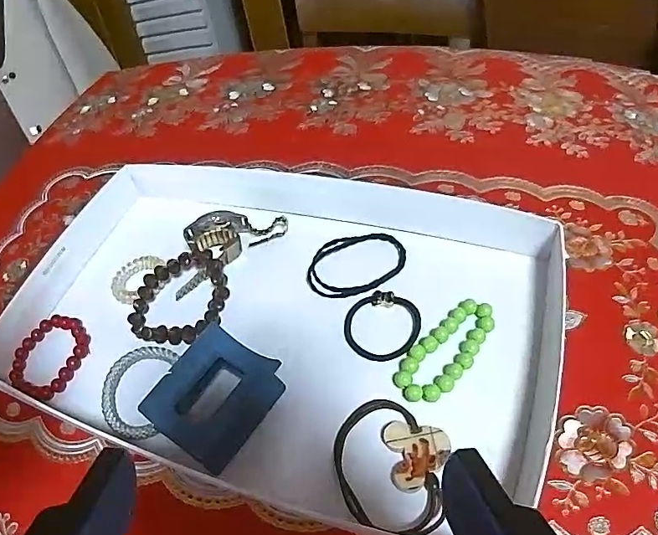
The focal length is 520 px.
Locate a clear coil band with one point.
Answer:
[129,382]

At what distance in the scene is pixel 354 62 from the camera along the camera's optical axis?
1.835 ft

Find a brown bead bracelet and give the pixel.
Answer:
(175, 297)

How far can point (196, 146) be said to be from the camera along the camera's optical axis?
47.1cm

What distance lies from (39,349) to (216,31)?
3.286 feet

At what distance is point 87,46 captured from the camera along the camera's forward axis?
83.7 centimetres

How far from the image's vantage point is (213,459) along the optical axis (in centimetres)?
23.8

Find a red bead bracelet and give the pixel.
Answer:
[49,357]

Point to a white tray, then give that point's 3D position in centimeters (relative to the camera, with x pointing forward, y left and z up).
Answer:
(548, 350), at (26.5, -12.2, -4.3)

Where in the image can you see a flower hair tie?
(406, 457)

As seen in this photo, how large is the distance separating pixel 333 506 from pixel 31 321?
248mm

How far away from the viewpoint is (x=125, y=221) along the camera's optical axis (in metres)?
0.403

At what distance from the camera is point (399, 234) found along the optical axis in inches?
14.02

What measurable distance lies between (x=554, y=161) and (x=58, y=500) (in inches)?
17.45

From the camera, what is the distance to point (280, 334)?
30.8 cm

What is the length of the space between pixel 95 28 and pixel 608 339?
1199 mm

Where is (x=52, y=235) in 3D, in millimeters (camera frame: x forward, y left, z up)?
(410, 243, 33)

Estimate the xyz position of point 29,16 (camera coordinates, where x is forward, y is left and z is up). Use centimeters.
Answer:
(72.4, 50.9, 46.3)

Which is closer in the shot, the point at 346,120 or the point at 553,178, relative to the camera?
the point at 553,178

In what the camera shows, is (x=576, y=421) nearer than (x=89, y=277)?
Yes

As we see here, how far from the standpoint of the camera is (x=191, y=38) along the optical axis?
109.6 centimetres

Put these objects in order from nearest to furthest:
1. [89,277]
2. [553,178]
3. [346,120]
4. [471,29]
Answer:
1. [89,277]
2. [553,178]
3. [346,120]
4. [471,29]

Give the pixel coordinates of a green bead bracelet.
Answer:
[445, 350]
